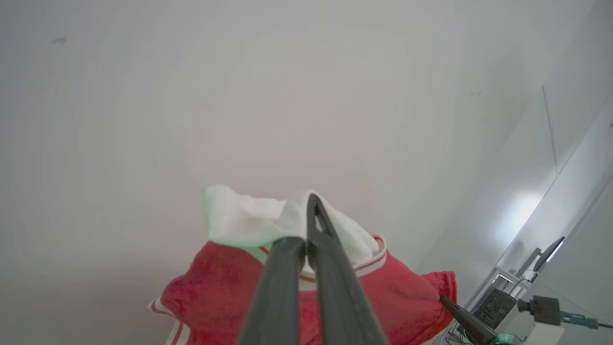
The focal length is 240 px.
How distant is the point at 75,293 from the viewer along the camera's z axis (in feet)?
0.85

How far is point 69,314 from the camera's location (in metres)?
0.26

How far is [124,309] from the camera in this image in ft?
0.95

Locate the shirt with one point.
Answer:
[407,292]
